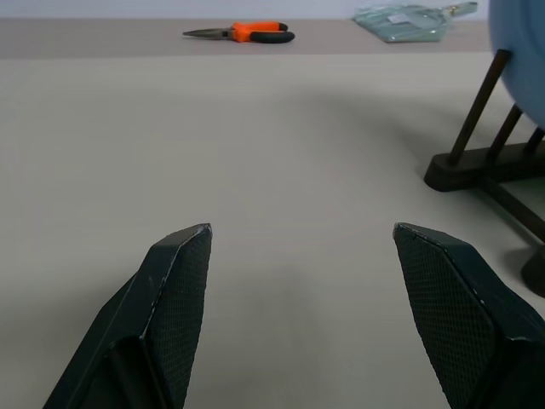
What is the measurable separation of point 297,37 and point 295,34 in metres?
0.01

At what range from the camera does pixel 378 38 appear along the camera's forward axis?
573mm

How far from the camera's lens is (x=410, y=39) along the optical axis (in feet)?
1.84

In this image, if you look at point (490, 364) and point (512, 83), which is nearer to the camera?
point (490, 364)

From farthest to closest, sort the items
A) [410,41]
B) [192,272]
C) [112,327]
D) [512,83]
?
[410,41], [512,83], [192,272], [112,327]

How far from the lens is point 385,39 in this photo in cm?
55.6

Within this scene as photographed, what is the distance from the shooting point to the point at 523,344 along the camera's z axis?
56 mm

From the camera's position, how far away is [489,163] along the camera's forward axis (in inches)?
9.49

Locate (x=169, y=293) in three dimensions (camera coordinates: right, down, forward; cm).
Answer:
(-2.1, 1.8, 6.7)

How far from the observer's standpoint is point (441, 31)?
0.57 metres

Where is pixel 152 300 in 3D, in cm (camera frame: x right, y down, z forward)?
(-2.3, 1.8, 6.3)

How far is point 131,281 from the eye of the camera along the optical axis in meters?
0.07

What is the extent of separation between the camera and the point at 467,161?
0.24 meters

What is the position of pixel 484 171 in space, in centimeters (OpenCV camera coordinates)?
(15.3, -2.4, 24.0)

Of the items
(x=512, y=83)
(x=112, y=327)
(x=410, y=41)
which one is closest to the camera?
(x=112, y=327)

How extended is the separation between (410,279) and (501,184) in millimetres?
218

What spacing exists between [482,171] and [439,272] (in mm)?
202

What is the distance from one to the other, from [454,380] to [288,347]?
0.204 ft

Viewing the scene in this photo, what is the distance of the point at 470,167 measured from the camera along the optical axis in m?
0.24

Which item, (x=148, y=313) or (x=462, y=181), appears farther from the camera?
(x=462, y=181)
